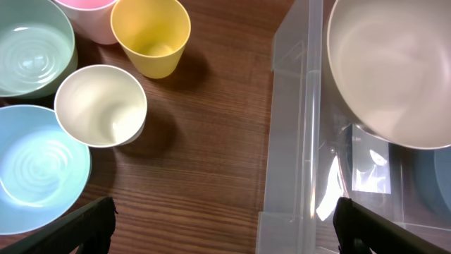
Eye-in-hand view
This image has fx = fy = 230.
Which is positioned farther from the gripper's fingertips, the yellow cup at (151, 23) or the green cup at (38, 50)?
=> The green cup.
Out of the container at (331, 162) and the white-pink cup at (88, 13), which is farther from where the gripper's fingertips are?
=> The container.
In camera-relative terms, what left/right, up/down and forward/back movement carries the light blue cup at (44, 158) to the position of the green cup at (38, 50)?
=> Left by 2 cm, up by 13 cm and forward by 2 cm.
